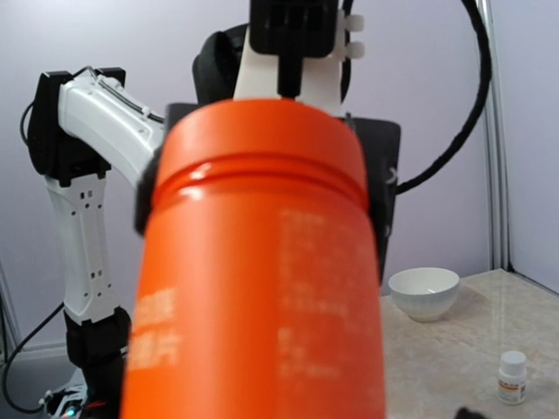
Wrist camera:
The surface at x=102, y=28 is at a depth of 73 cm.
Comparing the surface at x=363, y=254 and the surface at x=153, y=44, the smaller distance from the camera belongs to the surface at x=363, y=254.
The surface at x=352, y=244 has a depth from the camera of 8 cm.
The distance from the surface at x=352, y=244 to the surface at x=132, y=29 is 78 cm.
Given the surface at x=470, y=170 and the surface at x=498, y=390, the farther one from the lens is the surface at x=470, y=170.
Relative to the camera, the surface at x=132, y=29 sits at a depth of 74 cm.
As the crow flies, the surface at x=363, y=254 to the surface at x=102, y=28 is 79 cm.
